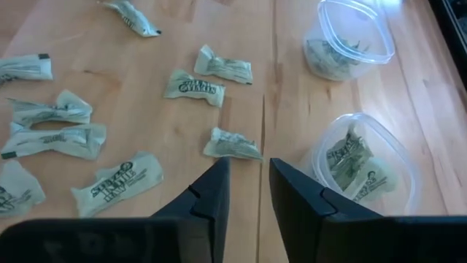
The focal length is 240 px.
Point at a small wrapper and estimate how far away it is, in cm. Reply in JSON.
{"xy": [233, 145], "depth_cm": 20.3}
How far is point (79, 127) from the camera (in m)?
0.172
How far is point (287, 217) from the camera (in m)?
0.085
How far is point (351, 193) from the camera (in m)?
0.194
